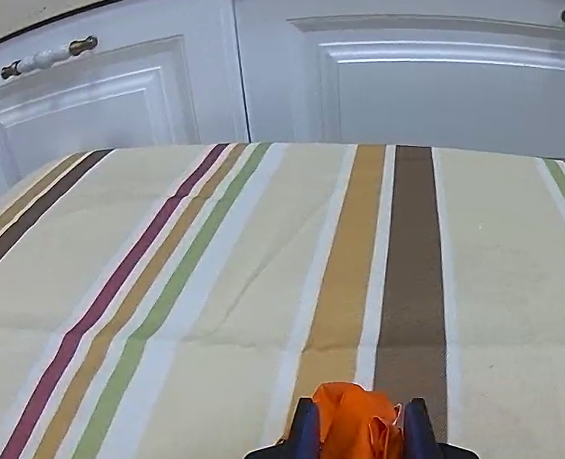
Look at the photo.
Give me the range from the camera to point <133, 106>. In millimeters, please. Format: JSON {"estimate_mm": 462}
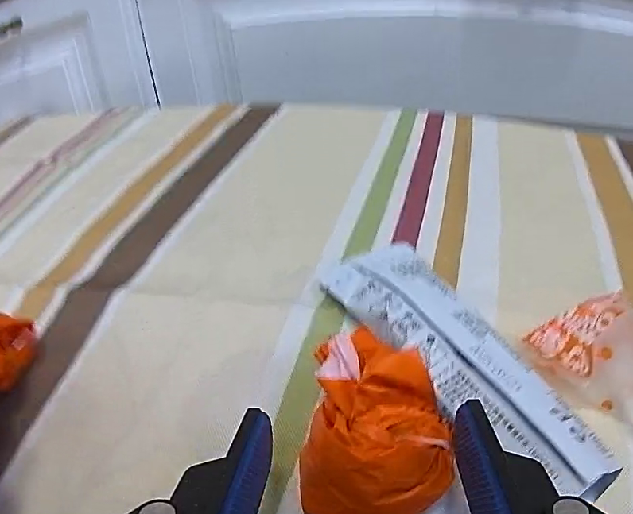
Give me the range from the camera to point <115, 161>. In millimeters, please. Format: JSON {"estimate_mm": 344}
